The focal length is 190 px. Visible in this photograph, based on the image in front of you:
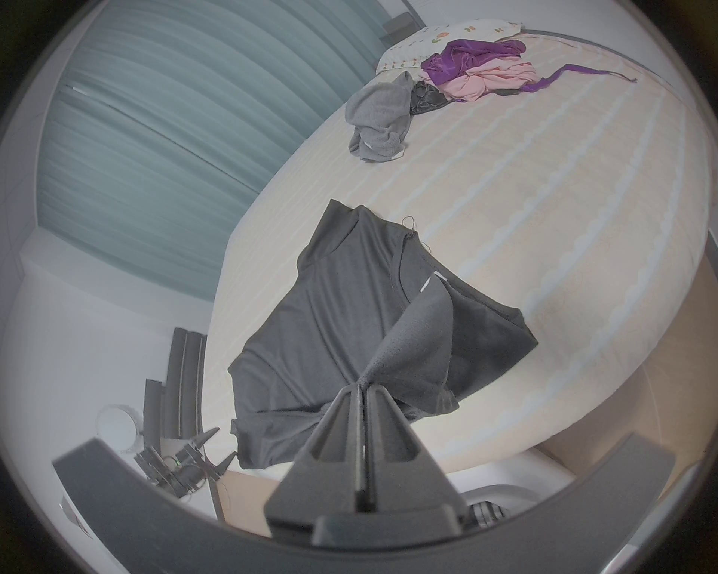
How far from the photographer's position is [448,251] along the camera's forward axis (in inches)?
9.08

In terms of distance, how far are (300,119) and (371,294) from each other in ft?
5.056

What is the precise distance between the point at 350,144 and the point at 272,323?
1.698 feet

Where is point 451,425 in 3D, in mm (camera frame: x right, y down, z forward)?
(94, 141, 161)

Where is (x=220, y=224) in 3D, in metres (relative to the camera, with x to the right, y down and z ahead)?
(-1.268, -0.572, 1.498)

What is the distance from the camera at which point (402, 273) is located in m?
0.257

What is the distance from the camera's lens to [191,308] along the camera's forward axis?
1.910 m

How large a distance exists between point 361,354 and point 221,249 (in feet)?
6.757

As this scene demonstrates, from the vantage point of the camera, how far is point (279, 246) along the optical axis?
559mm

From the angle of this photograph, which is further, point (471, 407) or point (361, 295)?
point (361, 295)

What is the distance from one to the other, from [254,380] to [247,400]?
2.45 inches

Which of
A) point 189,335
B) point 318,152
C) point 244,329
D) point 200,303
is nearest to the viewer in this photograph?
point 244,329

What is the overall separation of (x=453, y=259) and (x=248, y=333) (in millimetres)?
538

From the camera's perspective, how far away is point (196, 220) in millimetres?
1375

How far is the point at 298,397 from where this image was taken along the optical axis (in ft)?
0.963

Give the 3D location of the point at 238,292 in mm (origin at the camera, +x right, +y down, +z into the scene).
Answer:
(-465, 21, 676)

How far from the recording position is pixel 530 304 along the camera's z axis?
0.155m

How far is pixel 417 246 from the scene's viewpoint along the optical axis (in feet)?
0.840

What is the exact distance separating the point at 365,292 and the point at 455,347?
0.146 m

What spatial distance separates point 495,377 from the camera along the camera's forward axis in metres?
0.150

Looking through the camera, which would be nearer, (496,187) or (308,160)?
(496,187)

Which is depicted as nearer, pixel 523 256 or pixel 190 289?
pixel 523 256

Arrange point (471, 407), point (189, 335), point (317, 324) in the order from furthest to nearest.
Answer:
1. point (189, 335)
2. point (317, 324)
3. point (471, 407)
